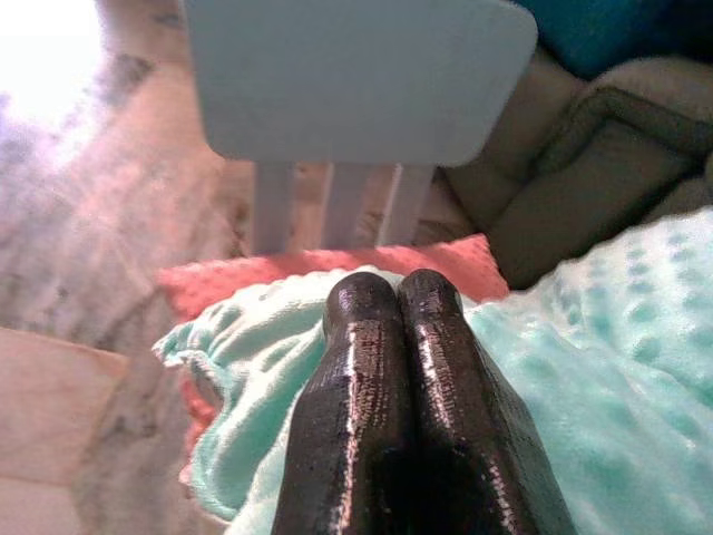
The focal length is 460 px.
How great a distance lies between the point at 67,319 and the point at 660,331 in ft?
3.026

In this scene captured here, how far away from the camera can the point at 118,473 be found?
70.3 centimetres

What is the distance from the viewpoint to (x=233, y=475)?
12.2 cm

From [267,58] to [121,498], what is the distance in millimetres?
668

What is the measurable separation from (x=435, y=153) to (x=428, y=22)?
0.159 metres

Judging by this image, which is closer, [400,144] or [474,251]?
[400,144]

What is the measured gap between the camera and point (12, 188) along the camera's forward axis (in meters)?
0.936

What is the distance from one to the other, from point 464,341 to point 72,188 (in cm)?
113.0

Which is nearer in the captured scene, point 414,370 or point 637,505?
point 414,370

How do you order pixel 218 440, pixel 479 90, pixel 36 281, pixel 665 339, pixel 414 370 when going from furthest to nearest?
pixel 36 281, pixel 479 90, pixel 665 339, pixel 218 440, pixel 414 370

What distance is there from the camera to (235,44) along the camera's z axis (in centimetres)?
40.6

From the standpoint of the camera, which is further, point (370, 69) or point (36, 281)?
point (36, 281)

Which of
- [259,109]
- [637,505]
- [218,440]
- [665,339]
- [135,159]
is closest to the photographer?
[637,505]

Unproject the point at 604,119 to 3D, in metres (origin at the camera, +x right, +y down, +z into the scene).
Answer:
(0.431, -0.271, 0.797)

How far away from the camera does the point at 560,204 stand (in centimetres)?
90.6

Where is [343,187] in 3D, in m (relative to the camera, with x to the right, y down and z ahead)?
(-0.023, -0.105, 0.566)

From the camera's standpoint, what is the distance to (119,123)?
113.3 centimetres

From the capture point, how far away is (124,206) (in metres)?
0.985

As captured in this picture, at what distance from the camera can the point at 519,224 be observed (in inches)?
39.70

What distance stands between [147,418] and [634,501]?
2.668ft

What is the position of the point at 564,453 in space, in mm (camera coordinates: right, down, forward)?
(44, 39, 97)

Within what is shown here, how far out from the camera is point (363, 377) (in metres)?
0.064
